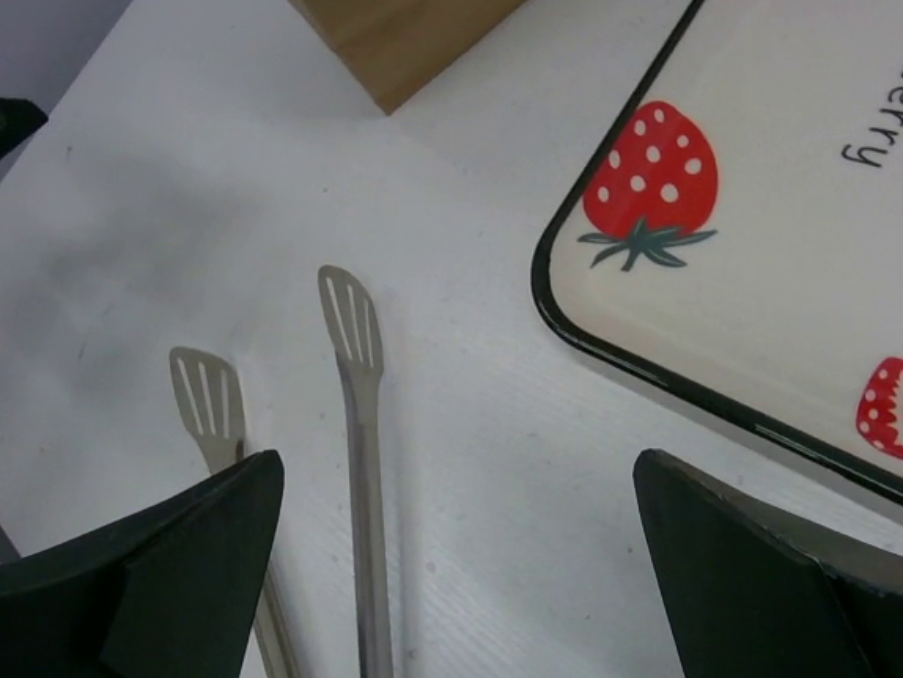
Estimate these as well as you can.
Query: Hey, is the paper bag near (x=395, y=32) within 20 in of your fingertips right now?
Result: yes
